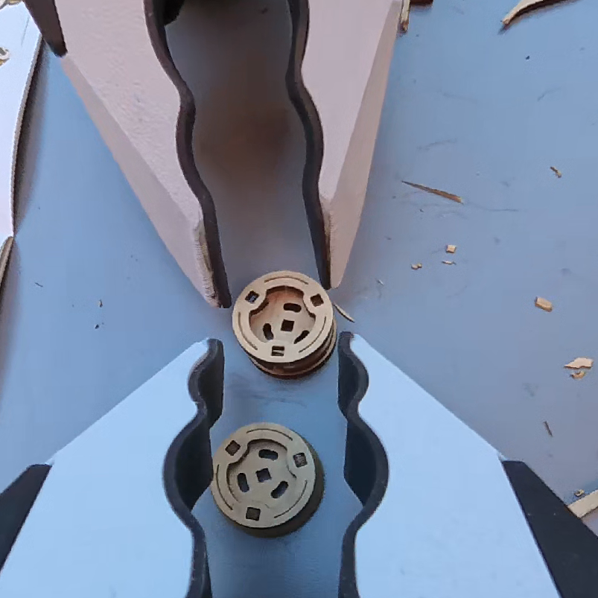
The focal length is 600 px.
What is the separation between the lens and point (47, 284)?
0.181m

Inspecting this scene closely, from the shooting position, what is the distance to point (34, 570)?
2.79 inches

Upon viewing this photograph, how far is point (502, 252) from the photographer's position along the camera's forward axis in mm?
172

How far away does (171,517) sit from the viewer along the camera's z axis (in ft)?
0.261
